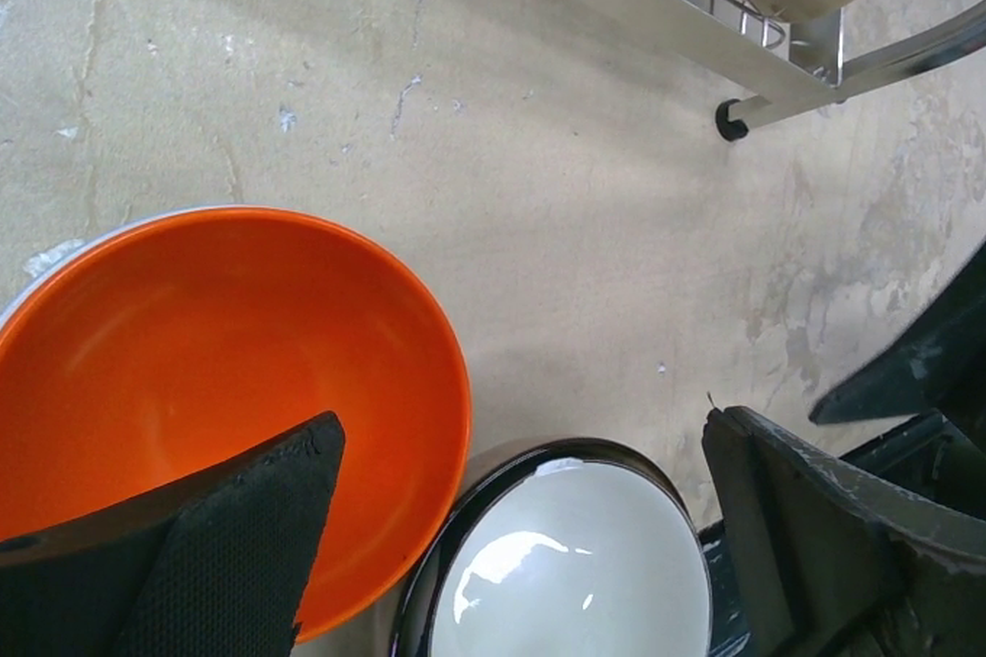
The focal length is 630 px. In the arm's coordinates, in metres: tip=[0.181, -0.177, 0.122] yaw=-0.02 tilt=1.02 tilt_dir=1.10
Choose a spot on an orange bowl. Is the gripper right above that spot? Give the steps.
Orange bowl: at (232, 319)
Spot straight below the gripper: (453, 404)
Offset right in the picture ≈ -0.056 m
Offset up in the picture ≈ 0.024 m
Picture right, in the arm's axes = (cos(yaw), sin(yaw)) = (cos(-0.02), sin(-0.02)) = (1.000, -0.020)
Picture up, in the arm's axes = (-sin(yaw), cos(yaw)) = (0.020, 1.000)
Move = offset right × picture right + offset up × picture up = -0.056 × (1.000, -0.020) + 0.024 × (0.020, 1.000) = (-0.056, 0.025) m
Target = tip + move = (0.181, -0.177) + (-0.056, 0.025) = (0.125, -0.152) m
Distance to move = √((-0.056)² + 0.025²) = 0.061 m
Lined up (within 0.02 m)? 0.061 ≥ 0.02, so no
